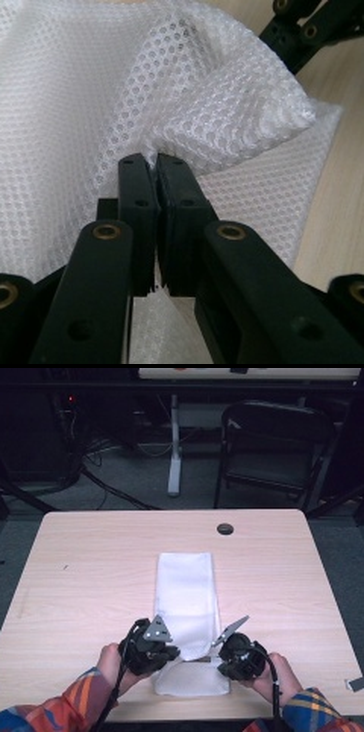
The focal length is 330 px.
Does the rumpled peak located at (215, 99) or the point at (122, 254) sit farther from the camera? The rumpled peak located at (215, 99)
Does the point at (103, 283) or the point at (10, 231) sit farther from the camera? The point at (10, 231)
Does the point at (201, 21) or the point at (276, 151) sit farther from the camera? The point at (276, 151)
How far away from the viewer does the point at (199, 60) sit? 13.7 cm
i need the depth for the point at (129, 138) 12.0 cm
